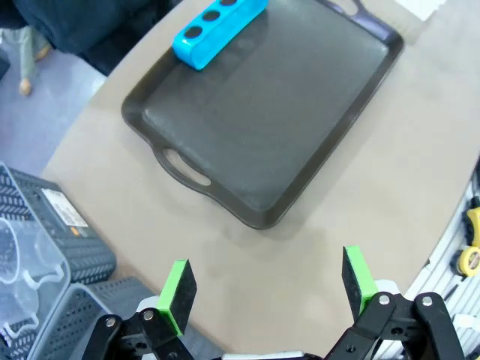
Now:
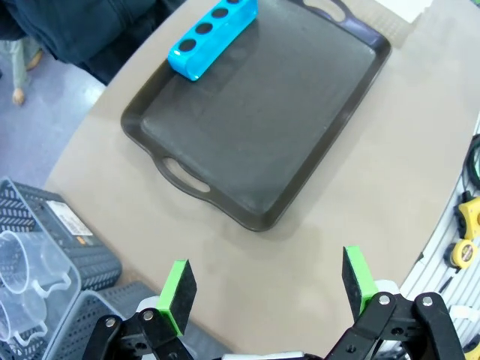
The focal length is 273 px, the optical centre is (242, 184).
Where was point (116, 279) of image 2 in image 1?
[110, 273]
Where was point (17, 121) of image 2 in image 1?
[23, 112]
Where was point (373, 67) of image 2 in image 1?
[385, 63]
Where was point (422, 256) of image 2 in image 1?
[428, 263]
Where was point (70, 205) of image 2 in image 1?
[66, 195]
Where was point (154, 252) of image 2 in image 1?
[150, 247]
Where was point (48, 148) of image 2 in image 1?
[52, 139]
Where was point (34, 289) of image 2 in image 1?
[25, 279]
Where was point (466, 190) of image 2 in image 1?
[474, 195]
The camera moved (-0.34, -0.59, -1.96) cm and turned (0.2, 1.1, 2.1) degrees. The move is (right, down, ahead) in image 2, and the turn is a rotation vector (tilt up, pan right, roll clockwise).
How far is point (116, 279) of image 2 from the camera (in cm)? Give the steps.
Match in image 1: (110, 273)
Lens distortion: too large to triangulate
Depth by eye: about 37.9 cm
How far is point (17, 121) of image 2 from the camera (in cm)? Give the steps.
Match in image 1: (23, 112)
Lens distortion: too large to triangulate
Depth by eye: about 150.7 cm
